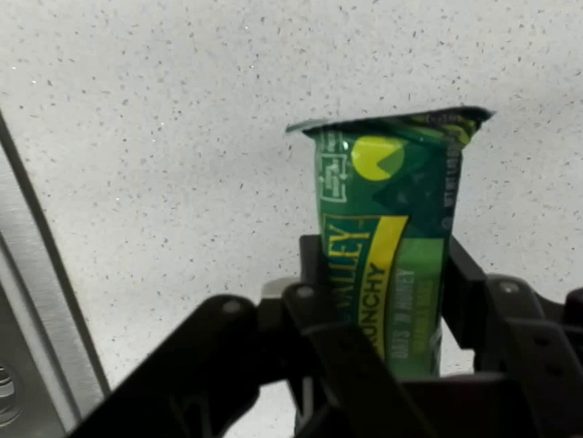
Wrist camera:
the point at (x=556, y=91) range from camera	12 in.
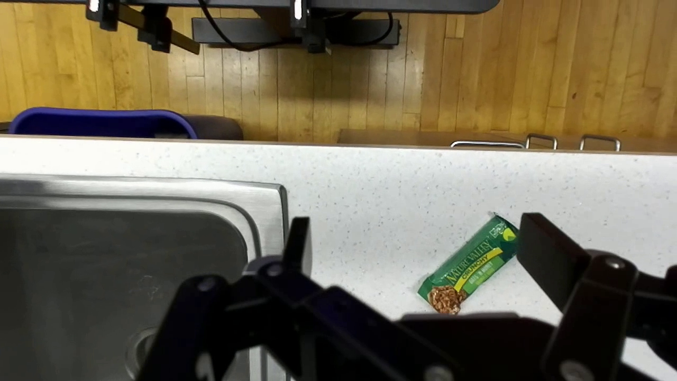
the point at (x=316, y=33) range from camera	18 in.
